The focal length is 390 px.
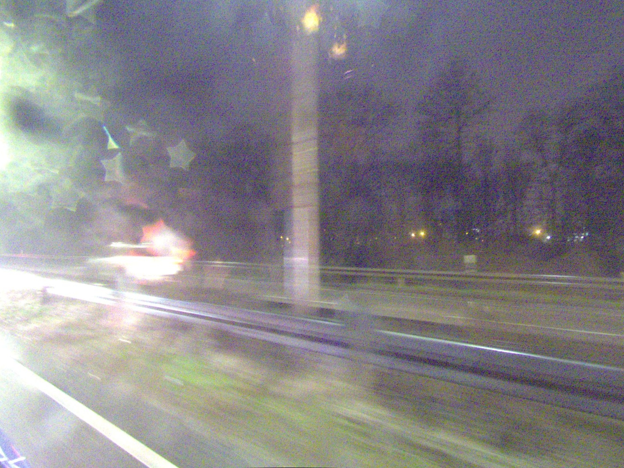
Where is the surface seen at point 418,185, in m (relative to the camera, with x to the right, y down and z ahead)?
(5.28, -2.36, 19.56)

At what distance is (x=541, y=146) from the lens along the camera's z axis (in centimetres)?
3928

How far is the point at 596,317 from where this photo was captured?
10.3 m

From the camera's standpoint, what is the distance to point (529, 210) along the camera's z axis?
34.2 m

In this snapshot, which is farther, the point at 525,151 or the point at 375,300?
the point at 525,151

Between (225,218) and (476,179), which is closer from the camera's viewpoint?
(476,179)

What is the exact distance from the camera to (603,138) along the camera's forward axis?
22496 millimetres

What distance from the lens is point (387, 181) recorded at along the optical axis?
3534 centimetres

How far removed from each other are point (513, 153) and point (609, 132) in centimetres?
1138

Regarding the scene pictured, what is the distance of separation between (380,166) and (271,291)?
81.7ft

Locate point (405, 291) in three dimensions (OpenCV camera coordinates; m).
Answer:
(3.17, 1.88, 13.35)

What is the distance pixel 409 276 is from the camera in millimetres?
13811

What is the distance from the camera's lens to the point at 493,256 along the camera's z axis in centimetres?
1627

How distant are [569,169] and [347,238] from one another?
15702mm

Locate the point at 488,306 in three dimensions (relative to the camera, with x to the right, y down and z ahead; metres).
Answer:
(5.18, 2.07, 11.72)

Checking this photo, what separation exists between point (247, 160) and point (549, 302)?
131 feet

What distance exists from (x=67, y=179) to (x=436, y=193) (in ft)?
249

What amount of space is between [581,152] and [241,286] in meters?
21.3

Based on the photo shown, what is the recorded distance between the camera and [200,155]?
57723mm

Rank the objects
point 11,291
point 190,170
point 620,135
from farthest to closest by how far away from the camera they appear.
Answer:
point 190,170 → point 620,135 → point 11,291

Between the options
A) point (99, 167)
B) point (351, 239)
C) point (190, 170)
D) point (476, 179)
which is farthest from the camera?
point (99, 167)

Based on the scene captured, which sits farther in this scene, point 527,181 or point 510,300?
point 527,181

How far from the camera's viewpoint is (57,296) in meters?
8.35
